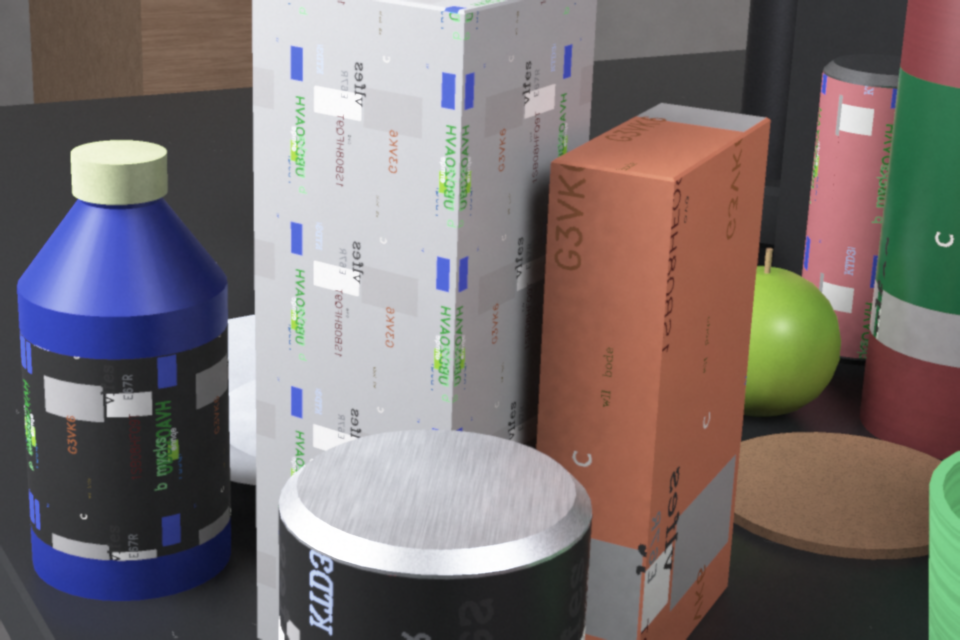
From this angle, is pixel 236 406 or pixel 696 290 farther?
pixel 236 406

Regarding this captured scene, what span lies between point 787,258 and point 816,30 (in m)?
0.120

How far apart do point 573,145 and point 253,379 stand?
10.97 inches

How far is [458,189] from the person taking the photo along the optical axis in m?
0.476

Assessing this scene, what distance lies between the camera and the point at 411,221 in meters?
0.488

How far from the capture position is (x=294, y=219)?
51.1 cm

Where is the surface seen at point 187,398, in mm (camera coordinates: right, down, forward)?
(-94, 25, 573)

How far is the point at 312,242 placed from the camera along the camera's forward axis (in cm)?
51.0

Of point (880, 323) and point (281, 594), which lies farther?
point (880, 323)

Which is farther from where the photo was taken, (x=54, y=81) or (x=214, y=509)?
(x=54, y=81)

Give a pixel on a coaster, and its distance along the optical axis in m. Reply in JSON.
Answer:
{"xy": [836, 494], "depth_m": 0.675}

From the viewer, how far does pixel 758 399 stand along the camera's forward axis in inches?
28.72

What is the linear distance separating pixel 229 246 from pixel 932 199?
0.400 m

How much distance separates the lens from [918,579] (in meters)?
0.621

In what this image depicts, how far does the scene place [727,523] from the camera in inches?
23.44

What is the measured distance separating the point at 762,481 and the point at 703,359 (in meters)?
0.160

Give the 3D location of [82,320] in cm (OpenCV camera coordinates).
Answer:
(-12.3, 0.0, 55.5)

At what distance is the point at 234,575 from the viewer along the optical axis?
607 millimetres
